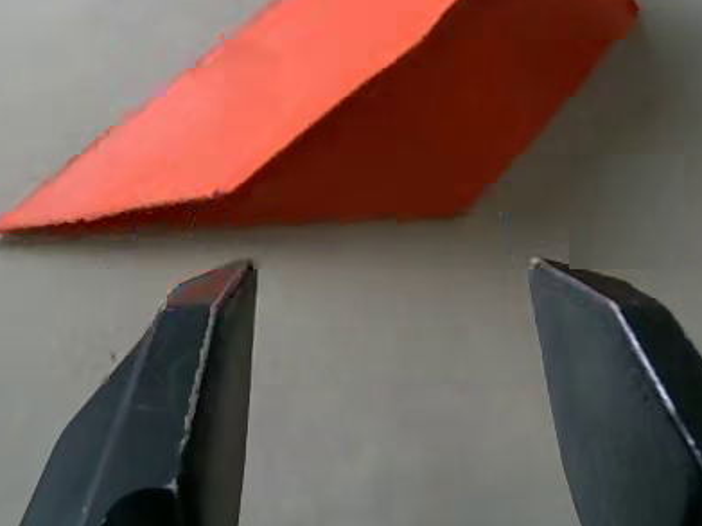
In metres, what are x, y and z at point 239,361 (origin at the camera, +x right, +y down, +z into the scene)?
(-0.013, 0.012, 0.083)

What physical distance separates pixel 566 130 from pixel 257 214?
7.1 cm

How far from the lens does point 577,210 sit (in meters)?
0.15

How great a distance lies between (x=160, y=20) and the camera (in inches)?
7.09

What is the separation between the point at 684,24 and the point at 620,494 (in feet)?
0.46

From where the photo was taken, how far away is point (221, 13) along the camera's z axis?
18.0cm

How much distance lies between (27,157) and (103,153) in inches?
0.74

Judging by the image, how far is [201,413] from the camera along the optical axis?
0.207 feet

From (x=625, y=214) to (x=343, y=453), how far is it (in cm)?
7.6

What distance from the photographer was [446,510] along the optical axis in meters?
0.12

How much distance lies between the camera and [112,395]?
0.07 m

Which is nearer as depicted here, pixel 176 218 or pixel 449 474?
pixel 449 474

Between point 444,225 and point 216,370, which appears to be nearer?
point 216,370

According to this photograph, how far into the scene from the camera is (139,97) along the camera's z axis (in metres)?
0.17

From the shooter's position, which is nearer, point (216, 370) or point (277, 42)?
point (216, 370)

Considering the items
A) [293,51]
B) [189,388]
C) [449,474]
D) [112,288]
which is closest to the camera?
[189,388]

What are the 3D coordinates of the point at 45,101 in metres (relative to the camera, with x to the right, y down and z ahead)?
(-0.075, -0.040, 0.171)

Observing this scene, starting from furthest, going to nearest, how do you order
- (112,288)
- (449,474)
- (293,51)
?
1. (293,51)
2. (112,288)
3. (449,474)

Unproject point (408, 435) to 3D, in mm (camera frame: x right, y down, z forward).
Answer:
(10, 31, 130)

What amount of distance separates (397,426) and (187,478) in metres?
0.08

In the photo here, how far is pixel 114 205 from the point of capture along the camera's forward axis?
6.08 inches

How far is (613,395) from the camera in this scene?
0.07 metres
